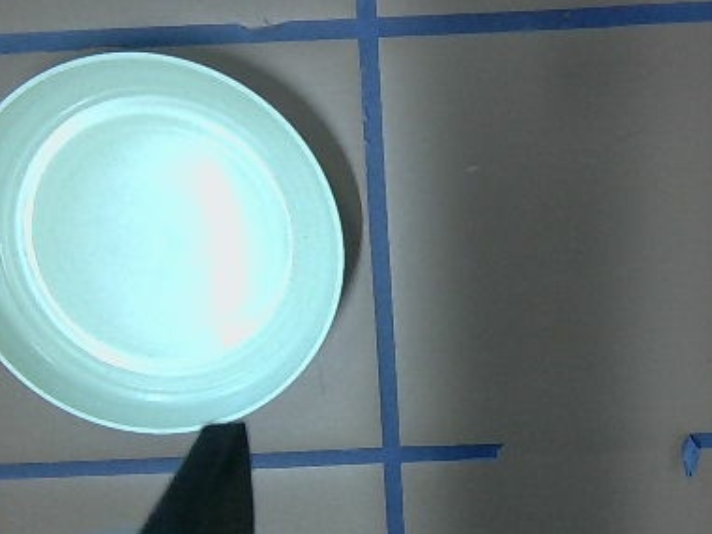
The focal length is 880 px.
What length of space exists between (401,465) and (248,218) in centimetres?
16.8

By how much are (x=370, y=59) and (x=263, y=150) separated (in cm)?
7.1

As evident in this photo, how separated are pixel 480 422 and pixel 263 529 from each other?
144 mm

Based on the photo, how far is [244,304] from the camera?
1.579ft

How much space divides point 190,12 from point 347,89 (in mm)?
86

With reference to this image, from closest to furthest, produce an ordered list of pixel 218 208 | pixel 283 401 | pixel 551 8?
pixel 551 8, pixel 218 208, pixel 283 401

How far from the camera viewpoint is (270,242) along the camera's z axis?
46.9 centimetres

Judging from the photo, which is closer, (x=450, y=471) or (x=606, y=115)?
(x=606, y=115)

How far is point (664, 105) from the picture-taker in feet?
1.425

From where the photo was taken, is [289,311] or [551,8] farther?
[289,311]

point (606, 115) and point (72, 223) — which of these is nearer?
point (606, 115)

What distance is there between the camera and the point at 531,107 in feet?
1.447

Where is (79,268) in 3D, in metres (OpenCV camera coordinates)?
(-0.145, 0.001, 0.483)

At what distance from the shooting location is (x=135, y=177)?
1.529 feet

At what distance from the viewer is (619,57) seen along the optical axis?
42.9 centimetres

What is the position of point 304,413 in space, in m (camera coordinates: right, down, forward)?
(-0.028, 0.082, 0.504)

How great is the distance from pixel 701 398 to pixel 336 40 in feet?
0.922

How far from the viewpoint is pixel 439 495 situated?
1.683 ft

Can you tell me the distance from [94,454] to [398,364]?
18.2cm

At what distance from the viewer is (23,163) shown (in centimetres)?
46.3

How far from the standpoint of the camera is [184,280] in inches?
18.92

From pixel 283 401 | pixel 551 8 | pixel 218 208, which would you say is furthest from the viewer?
pixel 283 401

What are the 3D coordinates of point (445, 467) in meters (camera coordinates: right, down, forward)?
(0.051, 0.115, 0.507)
